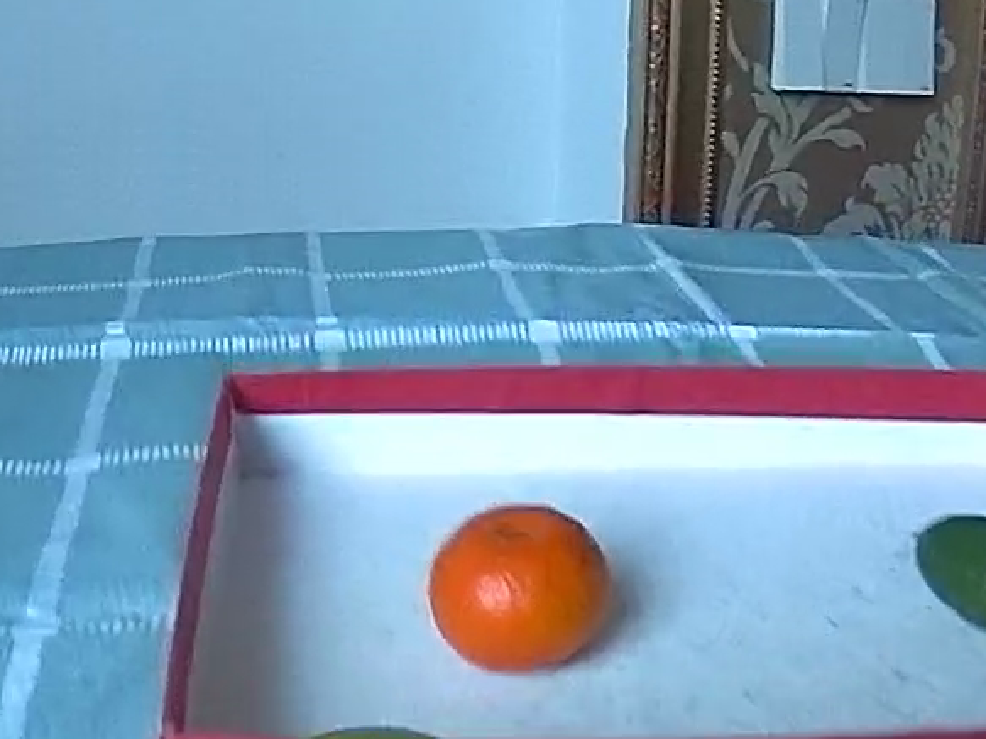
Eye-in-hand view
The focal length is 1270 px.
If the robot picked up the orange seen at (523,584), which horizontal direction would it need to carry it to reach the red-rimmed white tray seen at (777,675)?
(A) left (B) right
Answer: B
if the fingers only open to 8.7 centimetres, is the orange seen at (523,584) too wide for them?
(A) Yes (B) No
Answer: B
